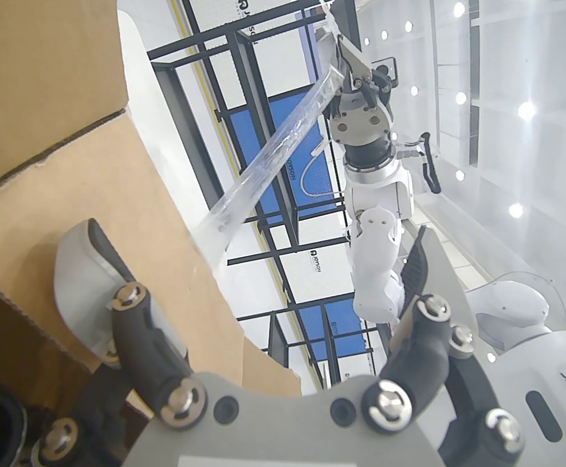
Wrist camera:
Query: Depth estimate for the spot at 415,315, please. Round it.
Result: 8 cm.
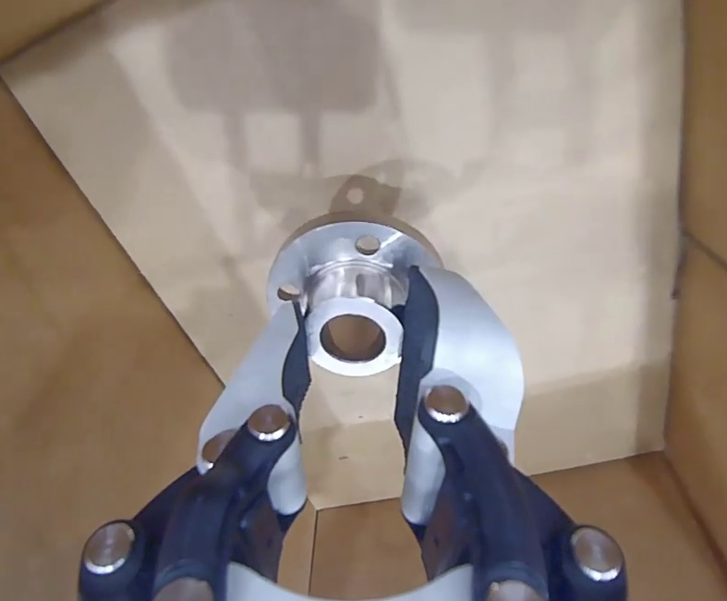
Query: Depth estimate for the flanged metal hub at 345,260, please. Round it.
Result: 12 cm.
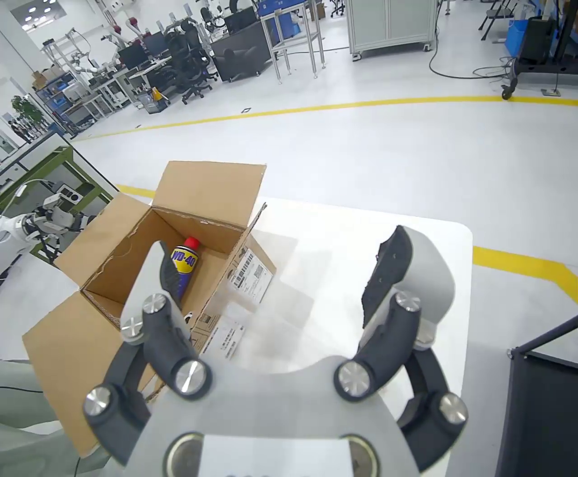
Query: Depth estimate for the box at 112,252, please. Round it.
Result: 47 cm.
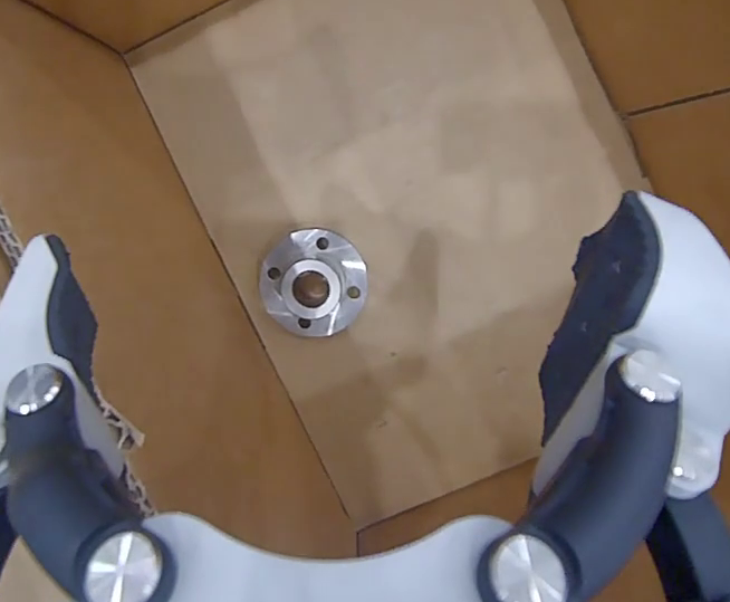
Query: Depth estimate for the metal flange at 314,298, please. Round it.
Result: 28 cm.
